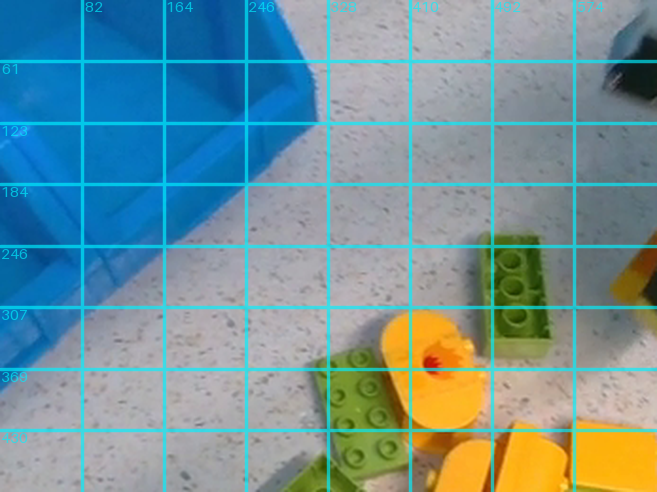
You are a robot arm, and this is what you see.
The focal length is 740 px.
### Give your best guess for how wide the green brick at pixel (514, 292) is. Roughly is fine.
3 cm

